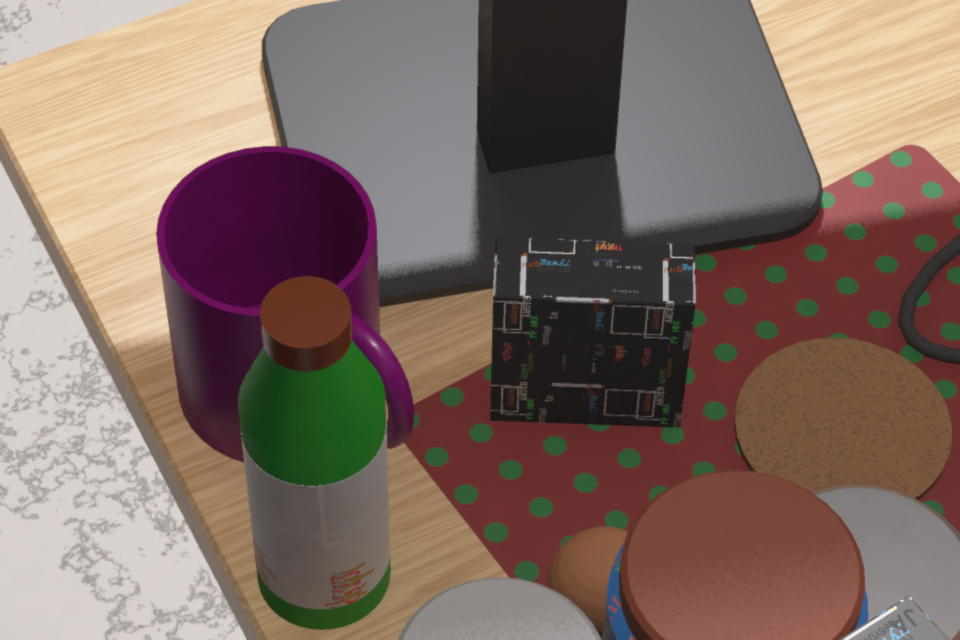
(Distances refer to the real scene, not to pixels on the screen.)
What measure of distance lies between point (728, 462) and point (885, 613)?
28.1cm

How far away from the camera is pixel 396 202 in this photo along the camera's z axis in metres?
1.072

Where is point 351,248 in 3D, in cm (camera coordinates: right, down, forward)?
(-5.0, -2.8, 99.7)

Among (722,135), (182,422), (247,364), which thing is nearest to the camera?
(247,364)

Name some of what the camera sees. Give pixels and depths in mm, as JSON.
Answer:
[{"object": "mug", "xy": [250, 250], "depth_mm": 1018}, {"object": "box", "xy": [591, 331], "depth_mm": 967}]

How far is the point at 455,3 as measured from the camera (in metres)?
1.143

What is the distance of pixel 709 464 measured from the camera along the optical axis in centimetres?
100.5

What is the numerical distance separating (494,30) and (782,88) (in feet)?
0.529

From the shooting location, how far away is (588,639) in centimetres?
79.9

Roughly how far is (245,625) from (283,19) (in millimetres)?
296

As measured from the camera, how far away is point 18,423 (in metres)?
1.794

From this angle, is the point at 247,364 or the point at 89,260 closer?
the point at 247,364

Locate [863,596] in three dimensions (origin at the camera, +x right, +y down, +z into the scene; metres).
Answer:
(0.121, 0.087, 0.807)

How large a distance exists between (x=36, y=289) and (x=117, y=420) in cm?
13.5

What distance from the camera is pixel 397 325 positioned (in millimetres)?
1045

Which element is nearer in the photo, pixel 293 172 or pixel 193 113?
pixel 293 172

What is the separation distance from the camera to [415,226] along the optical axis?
41.89 inches

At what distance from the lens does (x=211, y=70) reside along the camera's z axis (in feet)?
3.709
